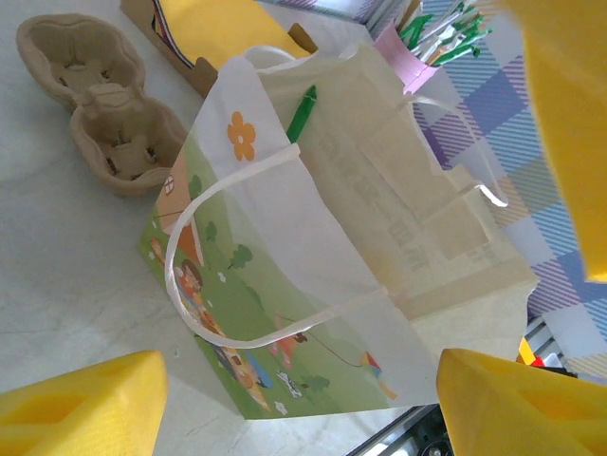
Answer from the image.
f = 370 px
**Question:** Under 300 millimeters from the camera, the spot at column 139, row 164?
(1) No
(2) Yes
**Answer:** 1

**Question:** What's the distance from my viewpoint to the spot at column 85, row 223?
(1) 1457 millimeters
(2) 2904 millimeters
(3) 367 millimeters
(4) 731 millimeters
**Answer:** 3

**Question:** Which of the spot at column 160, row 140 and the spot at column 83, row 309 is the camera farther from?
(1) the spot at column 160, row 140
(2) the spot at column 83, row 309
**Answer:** 1

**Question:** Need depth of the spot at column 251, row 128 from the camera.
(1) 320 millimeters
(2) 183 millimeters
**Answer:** 2

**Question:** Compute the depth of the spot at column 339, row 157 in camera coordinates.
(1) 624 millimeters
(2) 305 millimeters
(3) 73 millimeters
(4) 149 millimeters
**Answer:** 2

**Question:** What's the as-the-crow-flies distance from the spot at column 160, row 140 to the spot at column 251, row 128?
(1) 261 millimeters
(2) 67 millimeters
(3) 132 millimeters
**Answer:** 1

